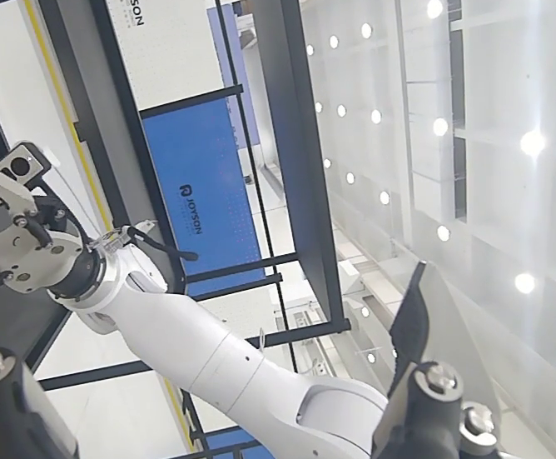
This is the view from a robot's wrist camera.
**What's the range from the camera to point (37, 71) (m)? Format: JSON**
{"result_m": 2.30}

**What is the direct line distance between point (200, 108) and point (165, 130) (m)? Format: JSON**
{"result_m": 0.28}

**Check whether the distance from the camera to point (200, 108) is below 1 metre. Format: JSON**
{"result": false}

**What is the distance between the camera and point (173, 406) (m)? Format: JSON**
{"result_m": 3.31}

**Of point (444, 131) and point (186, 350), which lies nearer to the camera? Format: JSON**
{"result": "point (186, 350)"}

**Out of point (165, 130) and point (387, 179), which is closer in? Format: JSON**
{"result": "point (165, 130)"}

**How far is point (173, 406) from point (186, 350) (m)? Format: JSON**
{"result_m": 3.32}

